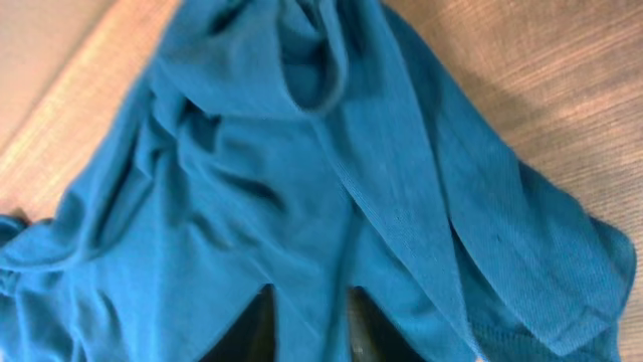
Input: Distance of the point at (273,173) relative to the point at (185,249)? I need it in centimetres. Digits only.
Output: 10.3
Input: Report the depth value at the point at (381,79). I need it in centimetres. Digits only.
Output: 16.1
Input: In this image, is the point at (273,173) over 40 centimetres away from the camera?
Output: no
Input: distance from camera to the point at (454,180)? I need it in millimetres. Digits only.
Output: 152
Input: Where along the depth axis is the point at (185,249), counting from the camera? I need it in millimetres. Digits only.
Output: 245
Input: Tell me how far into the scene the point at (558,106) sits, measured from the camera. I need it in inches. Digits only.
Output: 5.7
